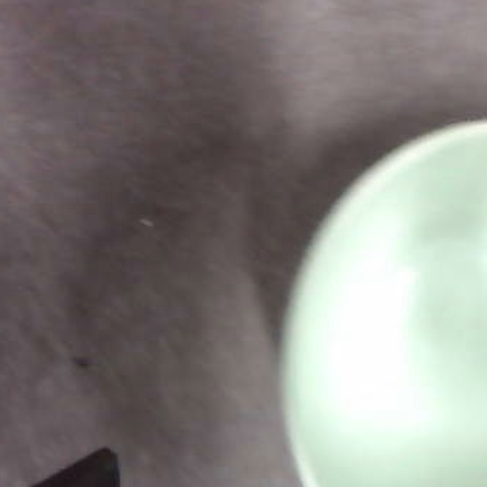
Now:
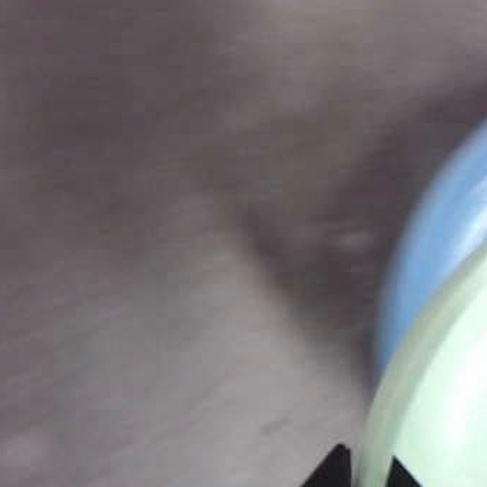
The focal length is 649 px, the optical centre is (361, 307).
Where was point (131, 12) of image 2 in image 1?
out of view
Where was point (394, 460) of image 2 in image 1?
on the gripper
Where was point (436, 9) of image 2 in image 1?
out of view
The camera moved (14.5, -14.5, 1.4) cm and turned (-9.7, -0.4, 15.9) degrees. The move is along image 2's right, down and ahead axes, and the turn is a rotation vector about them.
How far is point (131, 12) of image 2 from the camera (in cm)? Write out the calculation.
In image 1: out of view, so can't triangulate
Depth: about 21.1 cm
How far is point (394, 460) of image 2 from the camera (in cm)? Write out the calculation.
In image 1: it moves with the camera, so can't triangulate
Depth: about 11.4 cm
